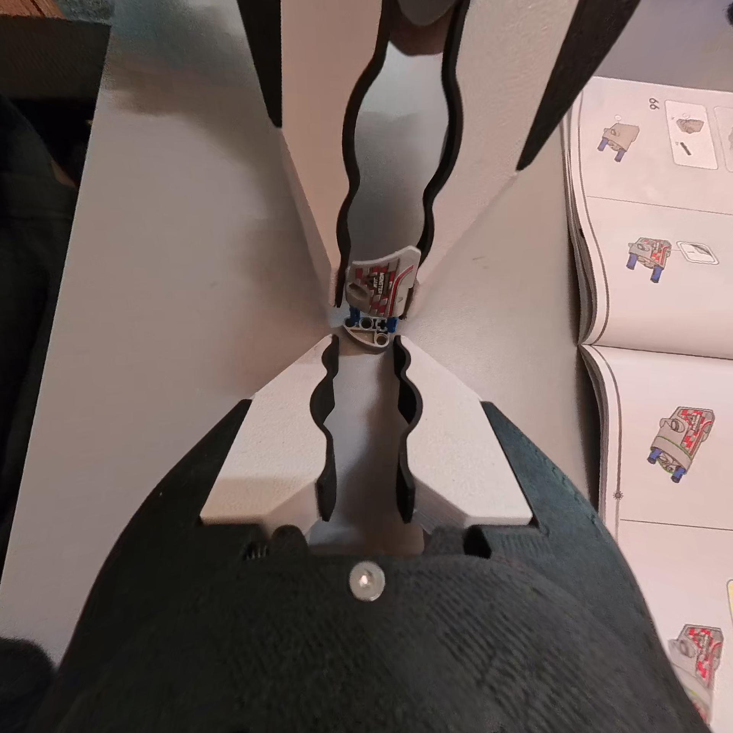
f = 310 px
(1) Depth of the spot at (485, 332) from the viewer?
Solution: Relative to the camera, the spot at (485, 332) sits at a depth of 15.9 centimetres.
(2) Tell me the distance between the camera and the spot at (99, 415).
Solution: The z-distance from the camera to the spot at (99, 415) is 14.4 centimetres.
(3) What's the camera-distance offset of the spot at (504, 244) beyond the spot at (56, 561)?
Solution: Along the optical axis, the spot at (504, 244) is offset behind the spot at (56, 561) by 4.6 centimetres.
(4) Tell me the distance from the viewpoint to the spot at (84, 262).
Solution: The distance between the camera and the spot at (84, 262) comes out to 16.5 centimetres.
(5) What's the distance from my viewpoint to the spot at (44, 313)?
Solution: From the viewpoint of this photo, the spot at (44, 313) is 18.3 centimetres away.
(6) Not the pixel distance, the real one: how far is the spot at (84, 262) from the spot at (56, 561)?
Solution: Measured in 3D, the distance from the spot at (84, 262) to the spot at (56, 561) is 14.4 centimetres.
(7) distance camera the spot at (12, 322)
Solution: The estimated depth of the spot at (12, 322) from the camera is 15.9 centimetres.
